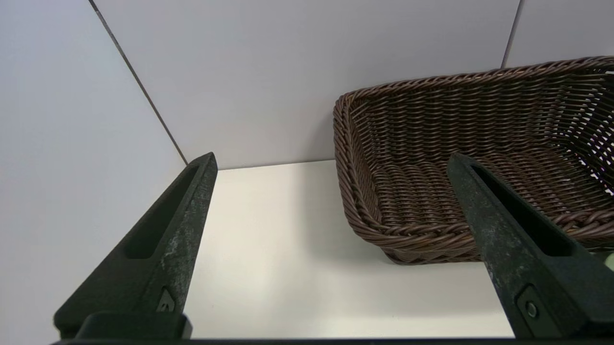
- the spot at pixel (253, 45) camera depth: 32 centimetres
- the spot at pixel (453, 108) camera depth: 34 centimetres
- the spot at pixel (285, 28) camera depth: 31 centimetres
